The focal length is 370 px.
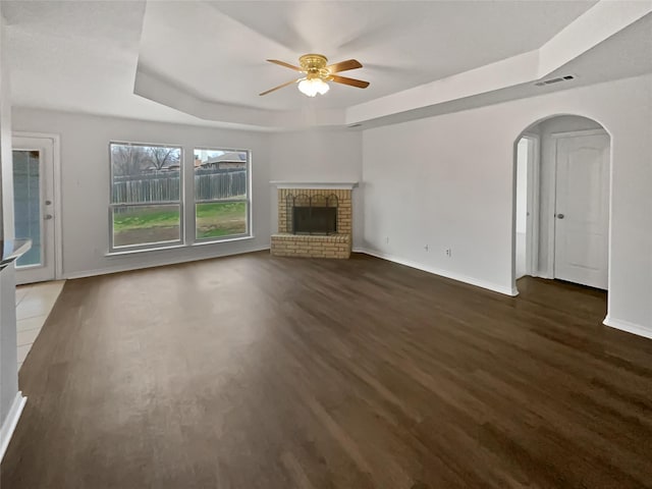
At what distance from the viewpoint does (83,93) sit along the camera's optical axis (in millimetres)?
4289

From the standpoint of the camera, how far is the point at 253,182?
7.49 metres

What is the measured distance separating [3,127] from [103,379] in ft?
5.73

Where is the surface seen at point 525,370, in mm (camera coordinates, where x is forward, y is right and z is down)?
(2814, 1502, 949)

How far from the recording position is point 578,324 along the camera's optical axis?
3.74 meters

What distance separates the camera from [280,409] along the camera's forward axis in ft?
7.68

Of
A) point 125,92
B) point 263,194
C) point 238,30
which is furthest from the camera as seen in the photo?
point 263,194

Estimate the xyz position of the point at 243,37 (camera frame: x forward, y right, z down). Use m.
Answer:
(3.29, -0.72, -1.82)

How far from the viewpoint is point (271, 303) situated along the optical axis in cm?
441

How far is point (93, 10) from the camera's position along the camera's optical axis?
232 centimetres

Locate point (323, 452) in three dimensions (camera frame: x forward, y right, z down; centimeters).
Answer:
(195, -1, 109)

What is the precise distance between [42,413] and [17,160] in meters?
4.37

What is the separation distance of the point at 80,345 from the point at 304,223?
15.7 feet

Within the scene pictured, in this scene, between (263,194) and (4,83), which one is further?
(263,194)

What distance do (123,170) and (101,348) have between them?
3.78 metres

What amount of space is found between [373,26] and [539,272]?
438 cm

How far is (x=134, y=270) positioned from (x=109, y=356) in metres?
3.33

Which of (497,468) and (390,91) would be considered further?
(390,91)

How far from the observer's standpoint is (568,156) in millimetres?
5109

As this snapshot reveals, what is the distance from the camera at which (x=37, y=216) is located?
5.32 meters

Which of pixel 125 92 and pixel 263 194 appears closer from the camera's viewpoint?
pixel 125 92

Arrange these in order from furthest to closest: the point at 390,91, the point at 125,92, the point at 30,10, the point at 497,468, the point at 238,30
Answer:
the point at 390,91 → the point at 125,92 → the point at 238,30 → the point at 30,10 → the point at 497,468

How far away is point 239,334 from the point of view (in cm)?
349
